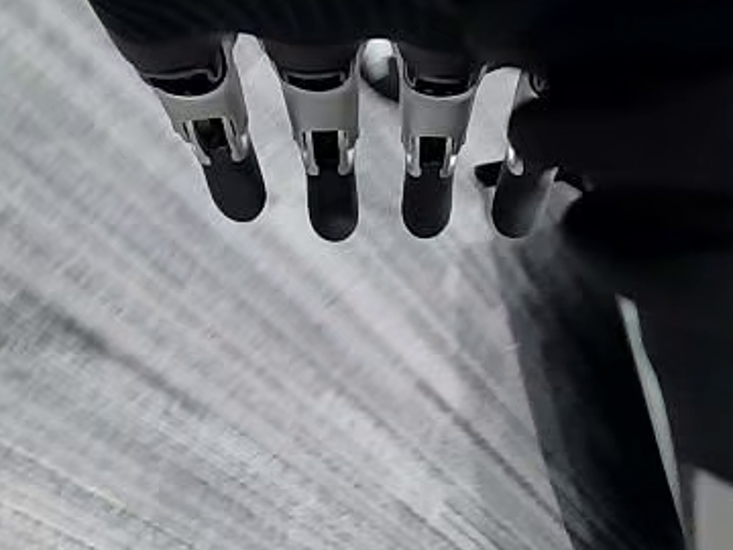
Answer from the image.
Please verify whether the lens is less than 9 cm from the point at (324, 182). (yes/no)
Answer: no
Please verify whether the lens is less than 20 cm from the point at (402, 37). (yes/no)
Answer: yes
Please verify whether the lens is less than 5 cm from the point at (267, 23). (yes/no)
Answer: no
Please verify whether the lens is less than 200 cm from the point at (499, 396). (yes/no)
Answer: yes
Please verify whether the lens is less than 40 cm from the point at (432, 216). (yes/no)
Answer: yes
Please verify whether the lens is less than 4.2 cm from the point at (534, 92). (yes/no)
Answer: no
